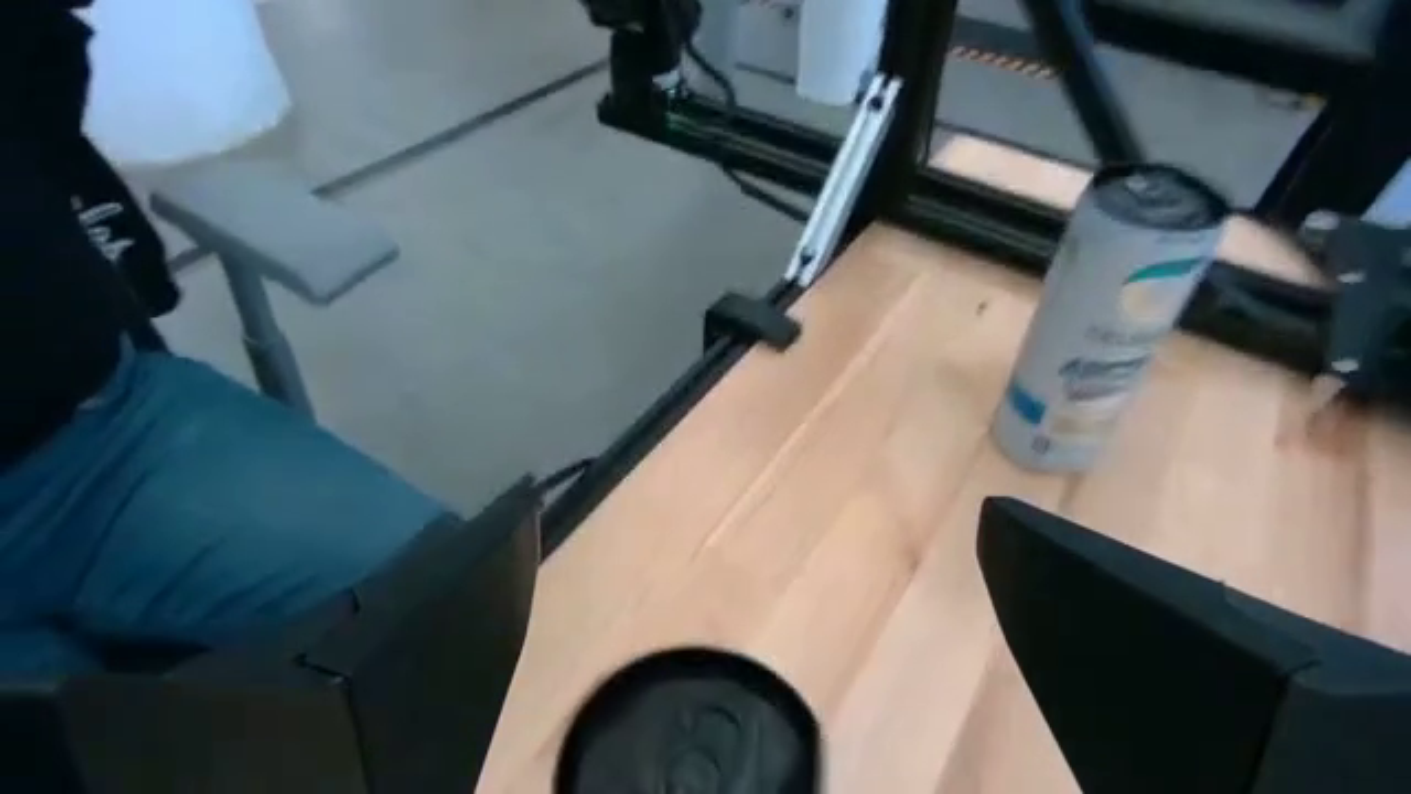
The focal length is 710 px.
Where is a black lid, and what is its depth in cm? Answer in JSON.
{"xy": [693, 726], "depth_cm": 14.3}
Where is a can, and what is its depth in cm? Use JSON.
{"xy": [1138, 243], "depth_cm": 28.3}
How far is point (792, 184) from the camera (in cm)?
58.4
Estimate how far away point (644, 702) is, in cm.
14.6
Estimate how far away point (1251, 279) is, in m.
0.48
